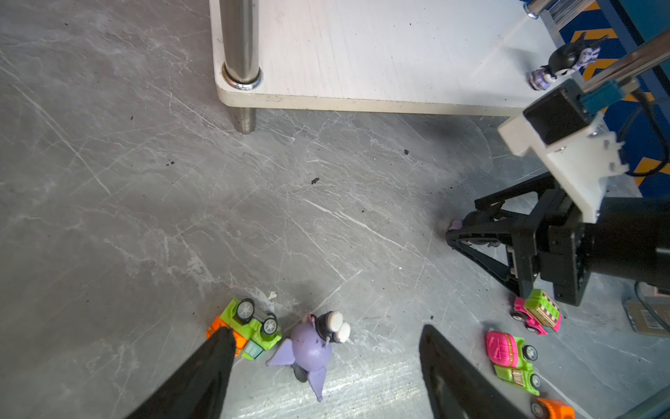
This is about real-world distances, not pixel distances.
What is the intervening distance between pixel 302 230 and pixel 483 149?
30.3cm

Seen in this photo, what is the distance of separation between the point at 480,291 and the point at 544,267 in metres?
0.104

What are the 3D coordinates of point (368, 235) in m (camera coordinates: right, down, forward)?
(0.045, 0.031, 0.255)

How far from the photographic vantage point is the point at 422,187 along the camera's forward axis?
0.296m

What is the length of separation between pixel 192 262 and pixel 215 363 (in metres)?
0.142

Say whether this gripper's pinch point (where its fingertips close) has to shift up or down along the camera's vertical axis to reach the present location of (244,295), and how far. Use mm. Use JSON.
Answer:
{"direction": "down", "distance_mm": 22}

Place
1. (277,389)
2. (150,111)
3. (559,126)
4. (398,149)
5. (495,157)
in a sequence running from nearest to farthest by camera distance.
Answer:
(559,126)
(277,389)
(150,111)
(398,149)
(495,157)

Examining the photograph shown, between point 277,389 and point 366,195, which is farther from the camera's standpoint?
point 366,195

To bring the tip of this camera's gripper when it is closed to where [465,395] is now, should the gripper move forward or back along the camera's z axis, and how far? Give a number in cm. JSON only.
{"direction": "back", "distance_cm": 2.9}

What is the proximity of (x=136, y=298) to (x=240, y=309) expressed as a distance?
0.084 meters

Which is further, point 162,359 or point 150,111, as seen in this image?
point 150,111

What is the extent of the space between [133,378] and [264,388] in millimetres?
93

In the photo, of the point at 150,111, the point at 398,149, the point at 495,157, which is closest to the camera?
the point at 150,111

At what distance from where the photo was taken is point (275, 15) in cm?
21.8

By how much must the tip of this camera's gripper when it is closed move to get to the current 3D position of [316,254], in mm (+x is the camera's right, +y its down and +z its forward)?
(-10, -5, 138)

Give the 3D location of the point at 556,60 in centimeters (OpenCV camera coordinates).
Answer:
(27.6, -16.2, 28.1)

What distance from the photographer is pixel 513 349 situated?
0.783 feet

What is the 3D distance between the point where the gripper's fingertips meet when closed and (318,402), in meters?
0.148

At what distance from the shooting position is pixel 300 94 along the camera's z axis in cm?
20.1

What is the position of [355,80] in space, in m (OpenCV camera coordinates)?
(0.028, -0.111, 0.224)

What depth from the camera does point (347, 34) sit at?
0.784ft

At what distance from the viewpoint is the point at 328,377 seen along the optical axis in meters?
0.206

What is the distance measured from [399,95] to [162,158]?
0.769 ft

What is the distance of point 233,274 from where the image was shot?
20.6 centimetres

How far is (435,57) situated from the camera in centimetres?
27.1

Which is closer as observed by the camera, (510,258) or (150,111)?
(510,258)

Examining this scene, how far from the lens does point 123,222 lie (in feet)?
0.632
